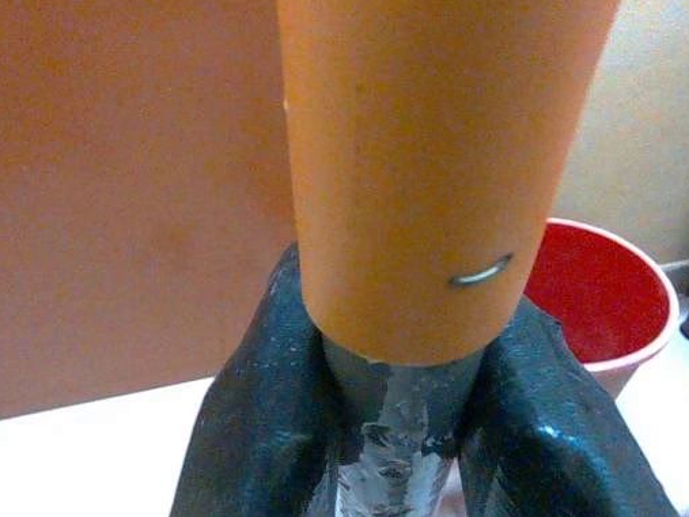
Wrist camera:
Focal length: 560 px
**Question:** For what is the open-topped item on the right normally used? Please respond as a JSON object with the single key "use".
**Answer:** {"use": "holding things"}

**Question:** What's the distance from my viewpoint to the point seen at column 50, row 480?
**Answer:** 85.5 cm.

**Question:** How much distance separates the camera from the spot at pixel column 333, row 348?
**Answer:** 6.8 cm.

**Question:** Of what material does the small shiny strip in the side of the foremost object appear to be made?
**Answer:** Apparently metal

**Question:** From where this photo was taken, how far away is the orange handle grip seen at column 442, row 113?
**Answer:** 5.9 cm.

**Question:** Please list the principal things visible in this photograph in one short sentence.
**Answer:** The view shows an orange tapered object between two black gripper fingers, a red-lined container, a brown panel and a white surface.

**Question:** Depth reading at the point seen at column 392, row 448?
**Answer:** 7.3 cm.

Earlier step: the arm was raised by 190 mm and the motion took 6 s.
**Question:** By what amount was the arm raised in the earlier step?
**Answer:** 190 mm

